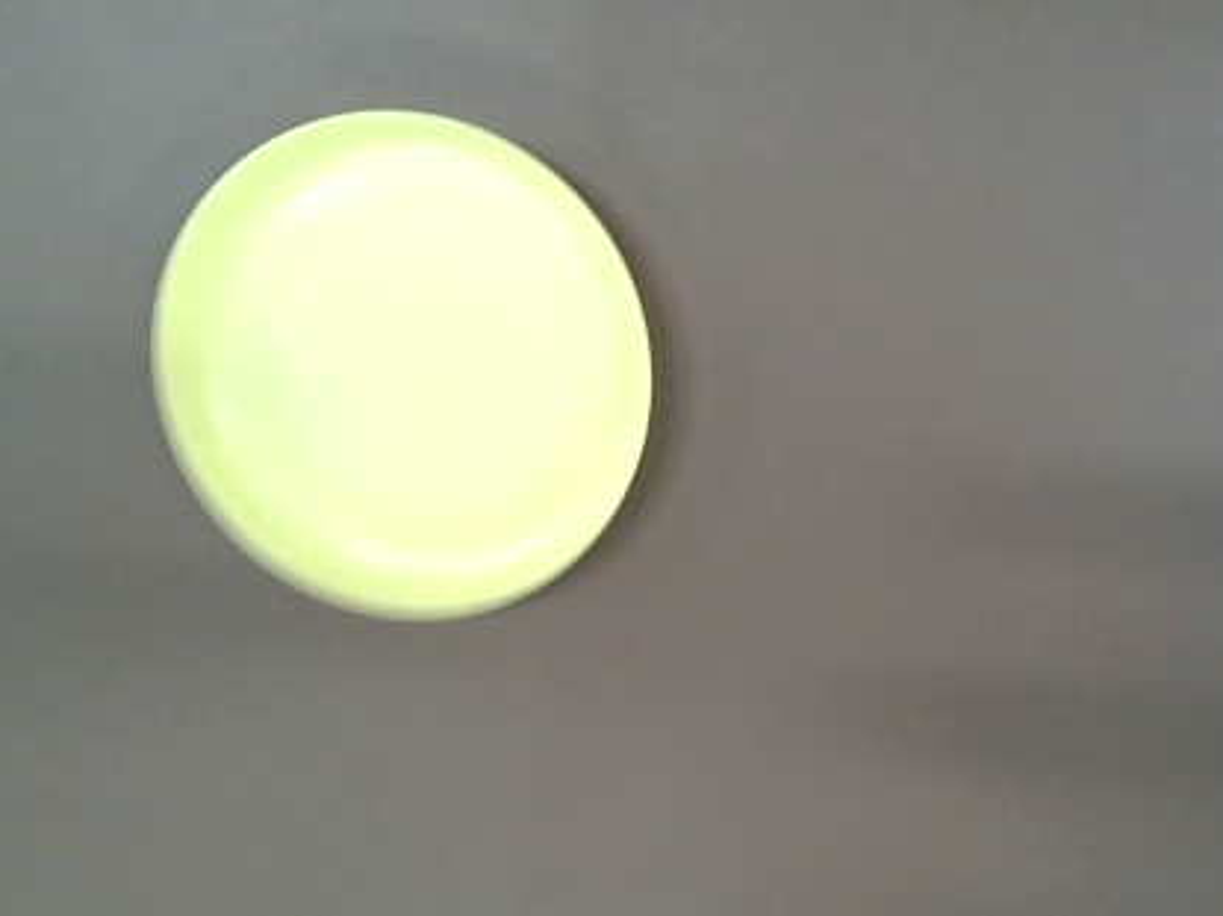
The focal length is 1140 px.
In the real world, how wide is the yellow plate? (in centimeters) Use a full sentence.

To fit around the yellow plate, the fingers should spread 18.6 cm.

camera to the yellow plate distance pls
(in centimeters) Use a full sentence.

Seen from the camera, the yellow plate lies at a depth of 43.6 cm.

